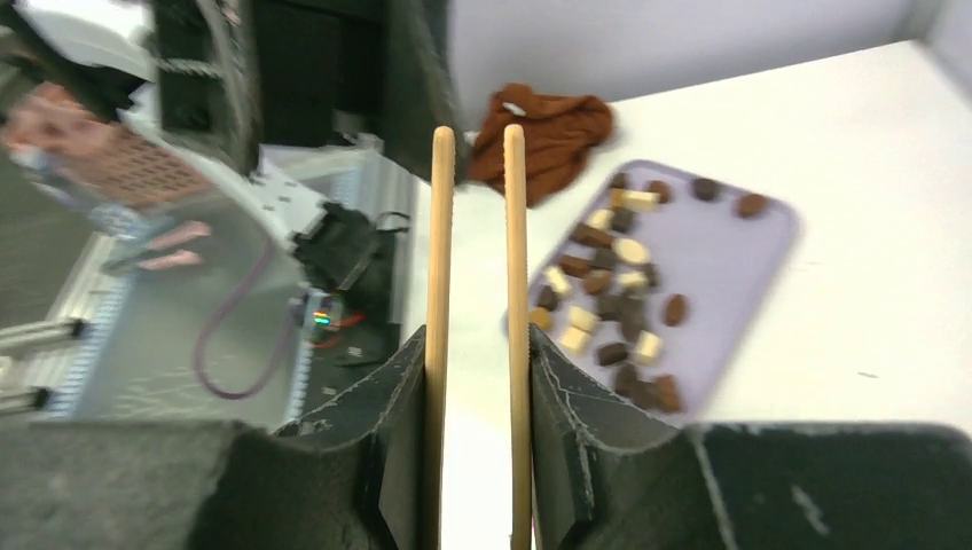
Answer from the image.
[INFO] the chocolate located at (612,352) distance along gripper axis: 0.17 meters.
[INFO] the chocolate located at (612,352) sideways correction: 0.13 meters right.
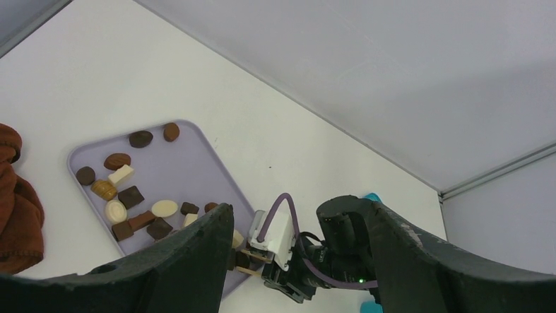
[INFO] the lavender tray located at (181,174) distance along gripper axis: 0.25 meters.
[INFO] the lavender tray sideways correction: 0.21 meters left.
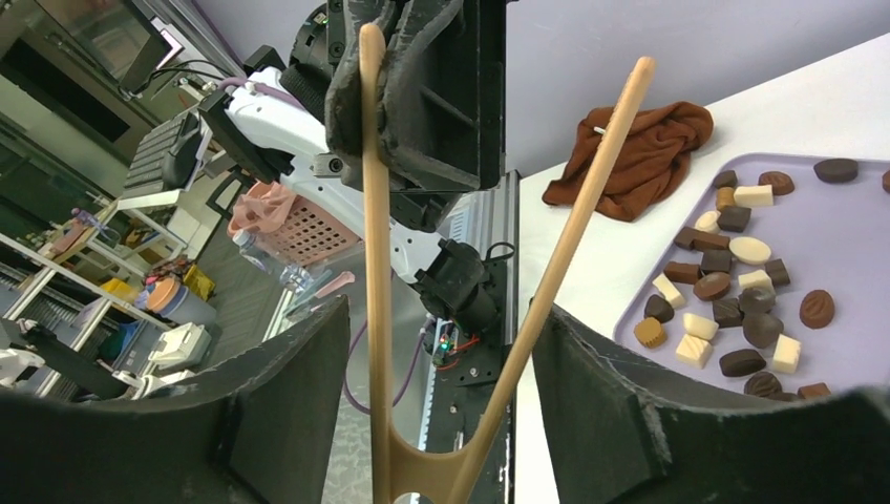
[INFO] the chocolate located at (817,305) distance along gripper axis: 0.14 meters.
[INFO] the chocolate located at (817,305) sideways correction: 0.34 meters right.
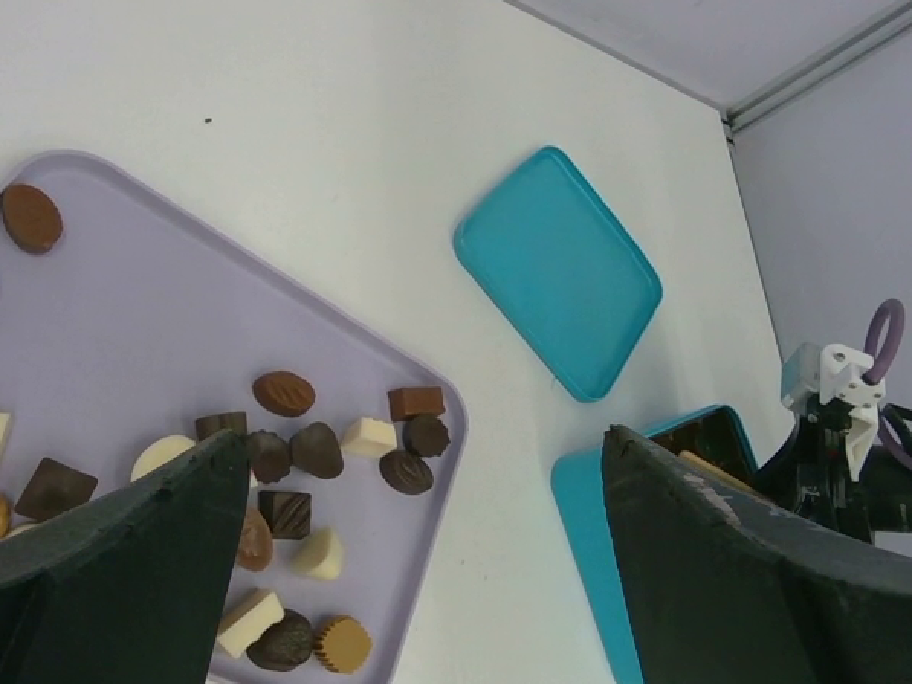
[INFO] the lavender tray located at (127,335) distance along gripper axis: 0.16 meters.
[INFO] the lavender tray sideways correction: 0.16 meters left.
